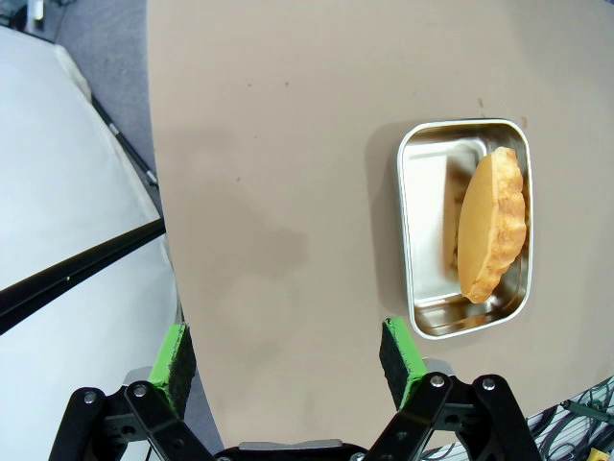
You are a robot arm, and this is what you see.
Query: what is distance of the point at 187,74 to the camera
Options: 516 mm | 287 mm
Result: 287 mm
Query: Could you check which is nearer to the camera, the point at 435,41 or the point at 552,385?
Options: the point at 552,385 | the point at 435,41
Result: the point at 435,41
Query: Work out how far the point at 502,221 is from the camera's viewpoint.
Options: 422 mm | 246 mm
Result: 246 mm
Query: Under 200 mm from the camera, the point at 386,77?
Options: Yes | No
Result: No
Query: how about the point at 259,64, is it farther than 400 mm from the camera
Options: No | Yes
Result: No
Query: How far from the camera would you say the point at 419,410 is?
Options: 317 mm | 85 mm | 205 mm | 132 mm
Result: 85 mm
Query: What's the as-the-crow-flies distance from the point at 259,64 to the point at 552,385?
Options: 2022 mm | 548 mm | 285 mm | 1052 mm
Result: 548 mm
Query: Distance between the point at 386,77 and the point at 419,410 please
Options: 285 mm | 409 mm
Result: 285 mm
